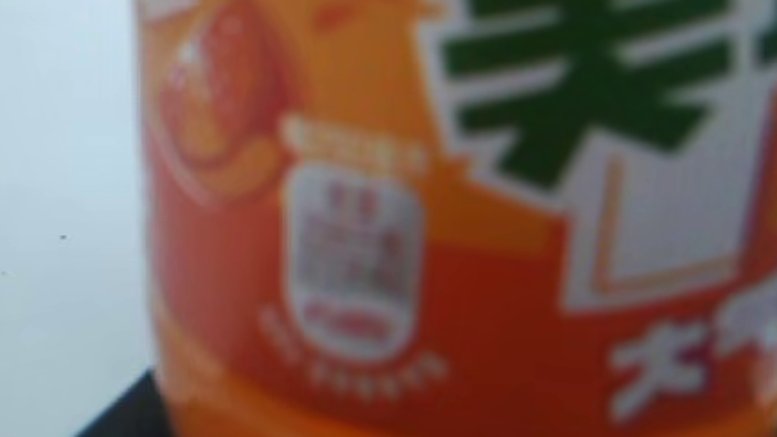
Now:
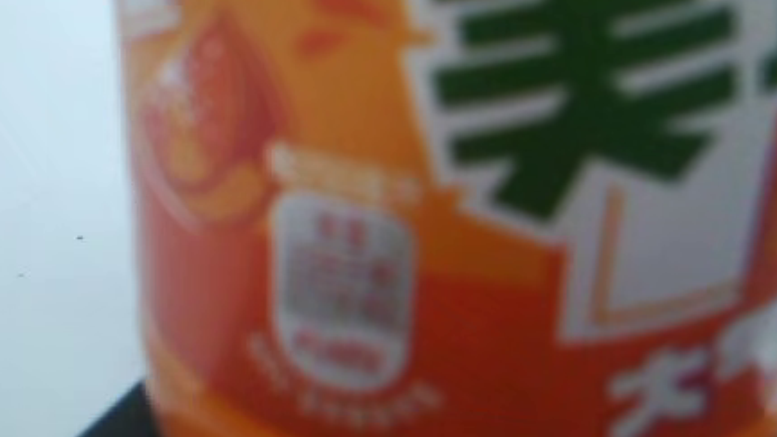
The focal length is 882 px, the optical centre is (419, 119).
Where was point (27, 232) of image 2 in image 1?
[26, 225]
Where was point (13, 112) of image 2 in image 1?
[14, 107]
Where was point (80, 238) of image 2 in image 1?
[78, 232]
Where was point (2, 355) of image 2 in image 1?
[0, 345]
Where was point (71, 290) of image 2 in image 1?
[68, 283]
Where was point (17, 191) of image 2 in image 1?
[16, 184]
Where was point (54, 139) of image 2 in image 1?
[54, 134]
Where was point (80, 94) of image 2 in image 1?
[80, 90]
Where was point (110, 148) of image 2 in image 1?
[110, 144]
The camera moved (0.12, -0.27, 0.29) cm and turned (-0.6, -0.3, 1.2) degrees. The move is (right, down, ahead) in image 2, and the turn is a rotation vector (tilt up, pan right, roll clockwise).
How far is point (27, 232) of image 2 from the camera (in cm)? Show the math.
Match in image 1: (26, 225)
Lens distortion: small
Corrected for the turn = (26, 225) rotated by (0.6, 0.3, -1.2) degrees = (34, 224)
Disparity in y = 224 - 232 = -8 px, too small to triangulate
Depth by eye ≈ 31.5 cm
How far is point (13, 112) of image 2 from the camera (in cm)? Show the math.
Match in image 1: (14, 107)
Lens distortion: small
Corrected for the turn = (14, 107) rotated by (0.6, 0.3, -1.2) degrees = (19, 106)
Disparity in x = 19 - 13 = 6 px, too small to triangulate
Depth by eye ≈ 39.3 cm
